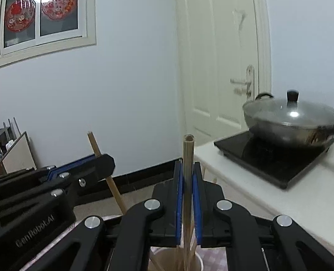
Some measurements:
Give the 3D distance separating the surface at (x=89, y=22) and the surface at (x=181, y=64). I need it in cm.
85 cm.
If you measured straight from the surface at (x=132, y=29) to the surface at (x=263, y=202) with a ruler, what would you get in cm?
151 cm.
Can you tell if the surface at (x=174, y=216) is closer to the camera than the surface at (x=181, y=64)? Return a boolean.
True
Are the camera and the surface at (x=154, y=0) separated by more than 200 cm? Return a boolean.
False
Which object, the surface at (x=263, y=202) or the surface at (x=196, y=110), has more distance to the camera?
The surface at (x=196, y=110).
